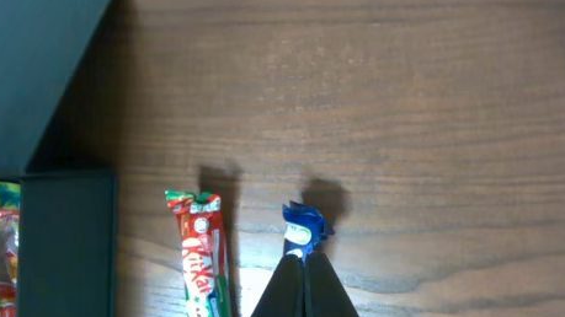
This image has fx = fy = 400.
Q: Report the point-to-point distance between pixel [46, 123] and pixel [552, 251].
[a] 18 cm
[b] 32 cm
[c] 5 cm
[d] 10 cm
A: b
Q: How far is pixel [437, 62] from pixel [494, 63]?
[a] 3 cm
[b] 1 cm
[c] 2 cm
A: a
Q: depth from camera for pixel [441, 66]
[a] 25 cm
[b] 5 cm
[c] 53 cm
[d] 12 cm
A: a
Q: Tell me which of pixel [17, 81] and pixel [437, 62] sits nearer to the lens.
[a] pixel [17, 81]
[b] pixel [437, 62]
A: b
